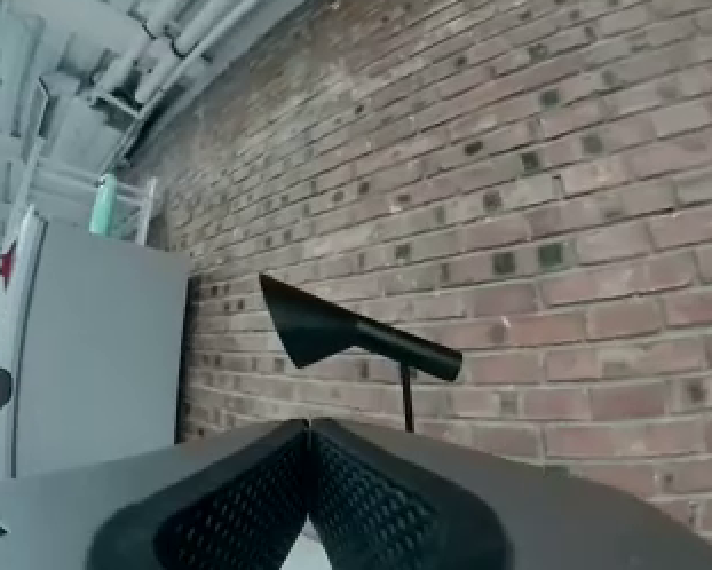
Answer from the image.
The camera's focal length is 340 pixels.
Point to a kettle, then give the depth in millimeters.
Not found
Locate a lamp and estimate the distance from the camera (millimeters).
(344,328), 476 mm
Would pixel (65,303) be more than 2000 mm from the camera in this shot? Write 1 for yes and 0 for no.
0
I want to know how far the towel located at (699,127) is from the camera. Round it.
No towel visible
